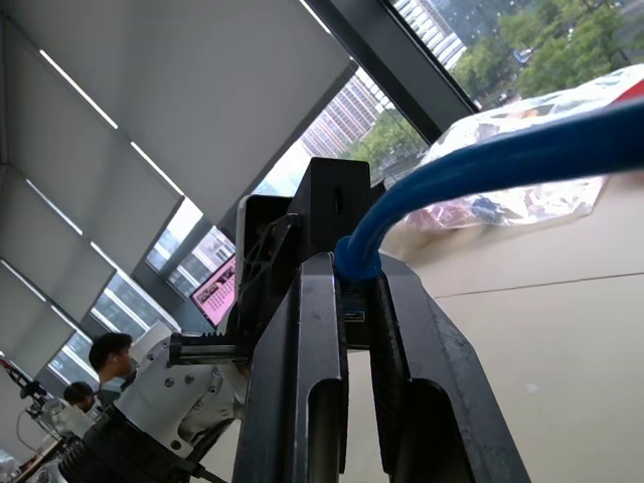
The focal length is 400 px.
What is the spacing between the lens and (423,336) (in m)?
0.066

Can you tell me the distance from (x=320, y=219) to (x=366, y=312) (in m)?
0.050

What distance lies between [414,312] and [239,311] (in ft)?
0.374

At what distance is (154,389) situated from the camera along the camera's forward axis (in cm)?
22.2

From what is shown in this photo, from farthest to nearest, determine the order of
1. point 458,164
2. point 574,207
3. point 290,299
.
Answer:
1. point 574,207
2. point 290,299
3. point 458,164

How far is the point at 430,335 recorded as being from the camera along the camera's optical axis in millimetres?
66

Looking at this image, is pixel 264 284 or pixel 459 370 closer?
pixel 459 370

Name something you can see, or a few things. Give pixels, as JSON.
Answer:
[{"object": "cable", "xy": [484, 166]}]

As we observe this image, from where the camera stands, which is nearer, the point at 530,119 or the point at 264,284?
the point at 264,284

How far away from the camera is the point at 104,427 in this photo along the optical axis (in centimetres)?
21.9

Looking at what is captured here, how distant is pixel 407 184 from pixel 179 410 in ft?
0.697

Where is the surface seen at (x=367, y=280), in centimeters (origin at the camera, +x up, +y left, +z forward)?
(-0.8, -1.0, 8.1)

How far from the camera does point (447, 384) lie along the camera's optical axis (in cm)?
5.9

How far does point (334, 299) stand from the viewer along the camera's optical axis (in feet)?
0.236

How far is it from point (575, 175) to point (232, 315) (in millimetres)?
161

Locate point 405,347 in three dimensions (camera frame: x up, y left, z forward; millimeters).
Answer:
(-17, -14, 63)

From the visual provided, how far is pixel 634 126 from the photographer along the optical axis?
38mm

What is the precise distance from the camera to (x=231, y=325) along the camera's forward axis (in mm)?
182
